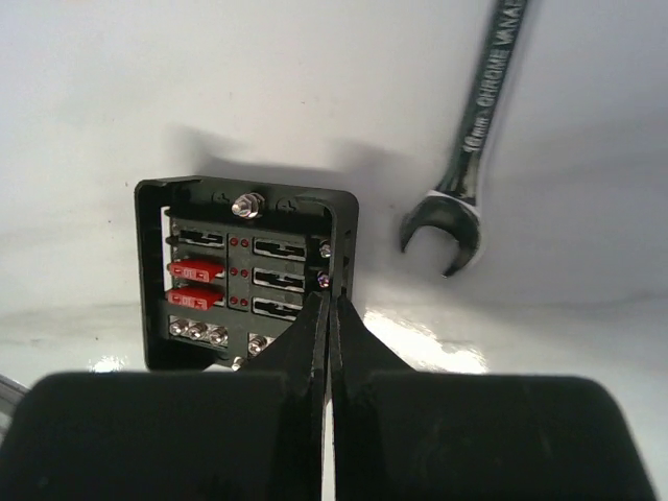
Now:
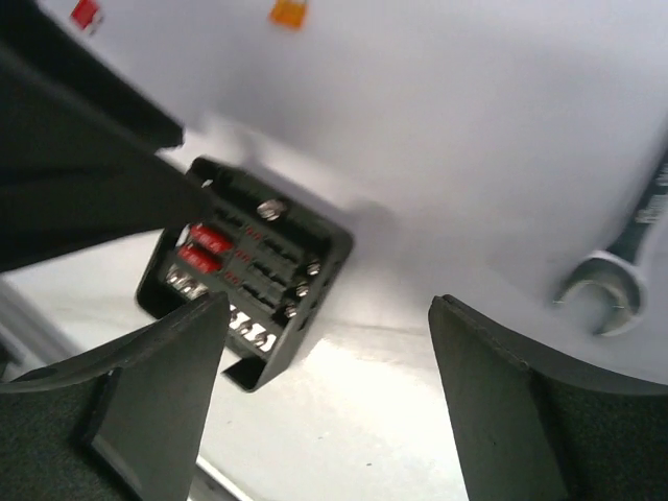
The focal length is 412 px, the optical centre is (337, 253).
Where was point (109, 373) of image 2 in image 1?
on the gripper
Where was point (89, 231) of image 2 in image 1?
moved
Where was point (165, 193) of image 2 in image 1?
moved
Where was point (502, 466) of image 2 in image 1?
on the gripper
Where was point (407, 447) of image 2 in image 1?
hidden
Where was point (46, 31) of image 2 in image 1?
out of view
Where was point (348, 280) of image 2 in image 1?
hidden
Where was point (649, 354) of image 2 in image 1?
[498, 285]
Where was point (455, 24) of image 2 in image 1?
out of view
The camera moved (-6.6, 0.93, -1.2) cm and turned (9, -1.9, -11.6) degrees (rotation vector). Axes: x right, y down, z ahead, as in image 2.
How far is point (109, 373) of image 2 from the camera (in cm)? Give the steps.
In image 1: it moves with the camera, so can't triangulate
Depth by eye ~ 7.5 cm
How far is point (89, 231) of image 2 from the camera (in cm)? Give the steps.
In image 1: it moved, so can't triangulate
Depth by eye ~ 13.0 cm
